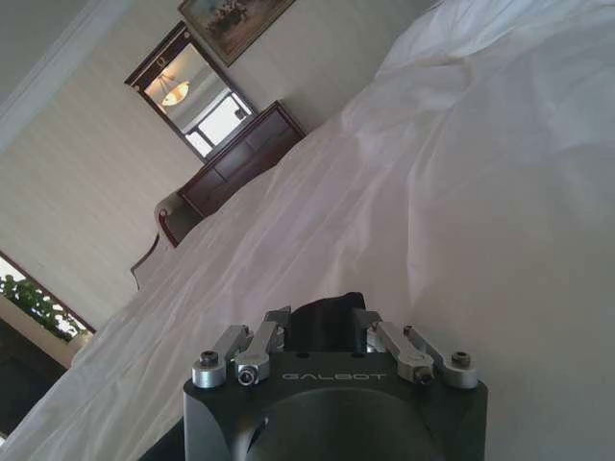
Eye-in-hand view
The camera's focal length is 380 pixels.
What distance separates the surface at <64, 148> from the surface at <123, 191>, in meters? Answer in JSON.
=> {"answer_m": 0.653}
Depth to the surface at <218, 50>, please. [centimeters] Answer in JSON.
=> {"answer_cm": 324.4}
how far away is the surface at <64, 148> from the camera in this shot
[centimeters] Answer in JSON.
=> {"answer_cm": 355.2}
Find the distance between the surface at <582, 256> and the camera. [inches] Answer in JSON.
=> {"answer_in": 6.8}
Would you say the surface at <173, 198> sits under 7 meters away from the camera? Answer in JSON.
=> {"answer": true}
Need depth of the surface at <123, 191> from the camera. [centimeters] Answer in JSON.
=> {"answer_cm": 369.3}
